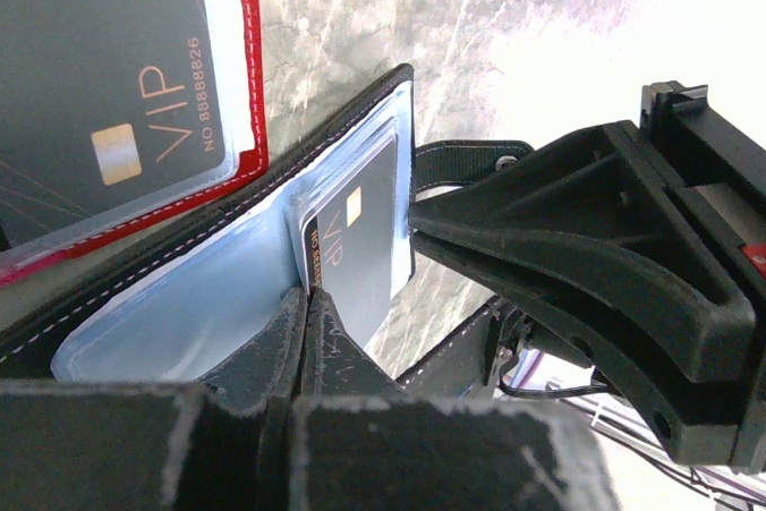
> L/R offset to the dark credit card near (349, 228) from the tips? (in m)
right: 0.012
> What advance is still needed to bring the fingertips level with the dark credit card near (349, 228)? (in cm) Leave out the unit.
3.2
